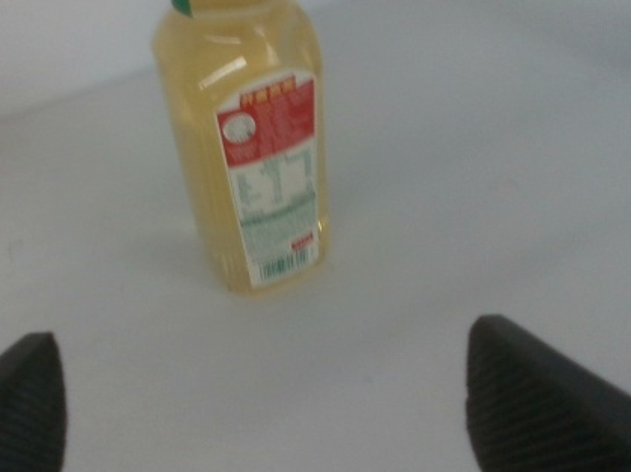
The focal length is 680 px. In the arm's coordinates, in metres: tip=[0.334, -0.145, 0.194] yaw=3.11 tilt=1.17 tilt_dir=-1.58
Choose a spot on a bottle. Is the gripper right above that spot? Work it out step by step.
Bottle: at (236, 42)
Going straight down, the gripper lands: below the picture
Offset right in the picture ≈ -0.009 m
Offset up in the picture ≈ 0.154 m
Picture right, in the arm's axes = (cos(yaw), sin(yaw)) = (cos(3.11), sin(3.11)) = (-1.000, 0.032)
Picture up, in the arm's axes = (-sin(yaw), cos(yaw)) = (-0.032, -1.000)
Move = offset right * picture right + offset up * picture up = -0.009 * (-1.000, 0.032) + 0.154 * (-0.032, -1.000) = (0.004, -0.154) m
Target = tip + move = (0.334, -0.145) + (0.004, -0.154) = (0.338, -0.299) m
Distance to move = sqrt(0.004^2 + (-0.154)^2) = 0.154 m
Lined up (within 0.02 m)? 0.154 >= 0.02, so no
